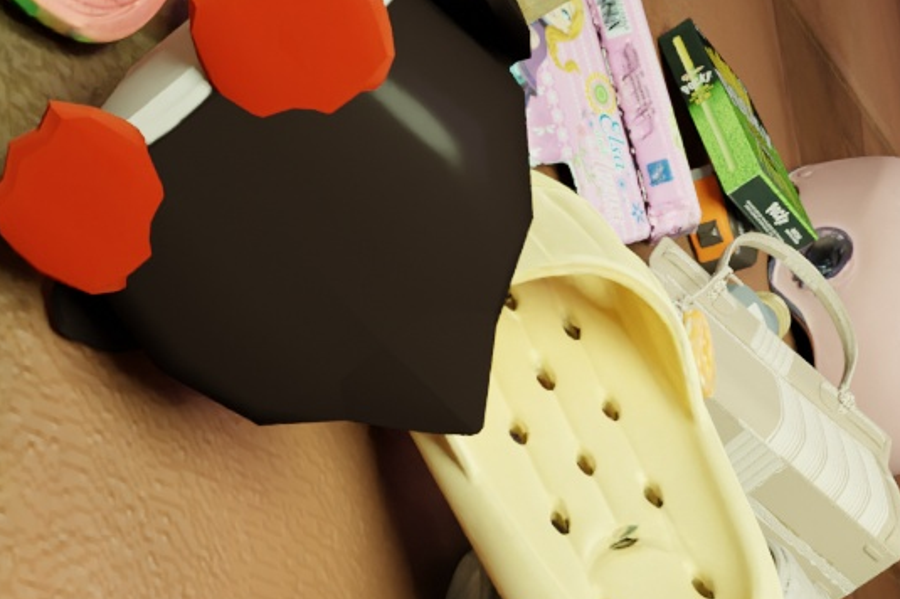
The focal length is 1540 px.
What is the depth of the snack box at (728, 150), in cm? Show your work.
Endpoints: (685, 21), (801, 251)
True size ≈ 16.4 cm
Size in pixels = √((801 - 685)² + (251 - 21)²) = 258 px
Depth = focal length × true size / size in pixels = 1540 × 16.4 / 258 = 97.9 cm
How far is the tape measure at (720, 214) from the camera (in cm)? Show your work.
Endpoints: (692, 170), (745, 270)
True size ≈ 7.1 cm
Size in pixels = √((745 - 692)² + (270 - 170)²) = 113 px
Depth = focal length × true size / size in pixels = 1540 × 7.1 / 113 = 96.8 cm
